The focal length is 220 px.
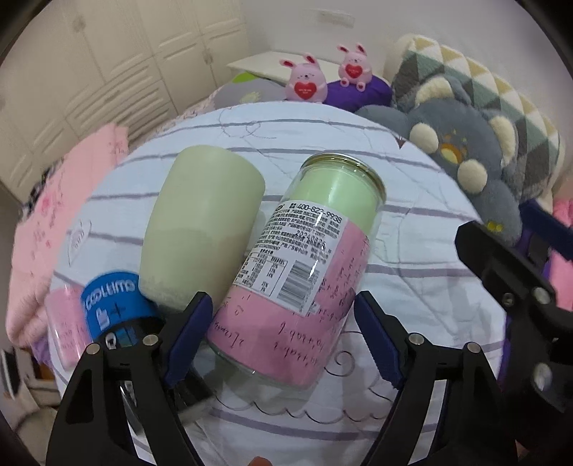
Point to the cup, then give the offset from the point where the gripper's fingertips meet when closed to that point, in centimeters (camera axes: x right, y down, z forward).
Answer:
(201, 229), offset (-4.5, -3.8, -1.2)

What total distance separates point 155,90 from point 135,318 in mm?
1716

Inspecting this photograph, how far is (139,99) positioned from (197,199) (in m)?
1.670

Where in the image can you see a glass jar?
[297,265]

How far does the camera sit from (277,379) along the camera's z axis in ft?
0.256

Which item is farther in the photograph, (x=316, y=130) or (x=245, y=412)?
(x=316, y=130)

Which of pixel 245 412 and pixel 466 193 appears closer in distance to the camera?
pixel 245 412

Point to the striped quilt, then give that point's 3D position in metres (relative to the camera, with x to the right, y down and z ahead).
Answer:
(412, 251), at (0.102, 0.012, 0.151)

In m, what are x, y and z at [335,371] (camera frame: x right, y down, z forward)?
(0.034, 0.086, 0.119)

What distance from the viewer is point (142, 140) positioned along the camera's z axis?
4.357 feet

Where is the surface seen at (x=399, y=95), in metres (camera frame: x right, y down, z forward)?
(0.406, -0.481, 0.563)

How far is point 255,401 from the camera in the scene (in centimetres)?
11.3

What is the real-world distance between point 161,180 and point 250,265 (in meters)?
0.190

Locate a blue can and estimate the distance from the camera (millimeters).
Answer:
(110,304), 100 millimeters

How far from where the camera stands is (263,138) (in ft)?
0.768

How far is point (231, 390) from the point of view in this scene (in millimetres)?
118

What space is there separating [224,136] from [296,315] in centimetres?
23.5

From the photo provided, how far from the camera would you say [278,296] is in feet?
0.292

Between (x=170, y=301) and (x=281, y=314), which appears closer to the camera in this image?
(x=281, y=314)

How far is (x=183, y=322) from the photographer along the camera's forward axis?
3.04 inches

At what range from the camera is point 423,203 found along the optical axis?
0.171 metres
